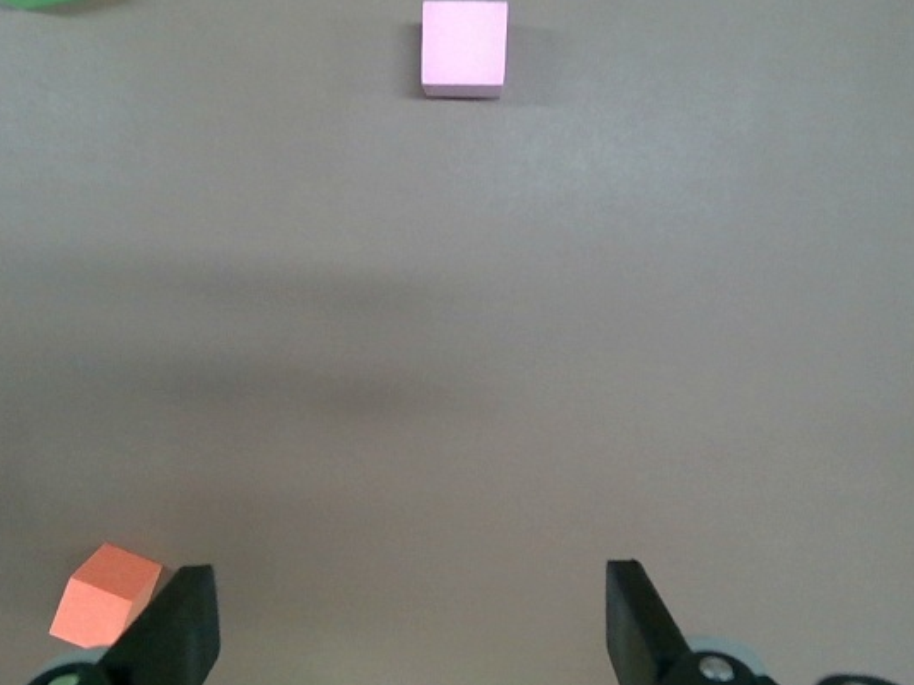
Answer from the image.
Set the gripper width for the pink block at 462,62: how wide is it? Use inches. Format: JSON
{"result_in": 2.4}
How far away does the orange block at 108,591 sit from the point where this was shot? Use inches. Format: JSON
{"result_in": 23.3}
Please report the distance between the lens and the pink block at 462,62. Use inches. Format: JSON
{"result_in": 19.3}
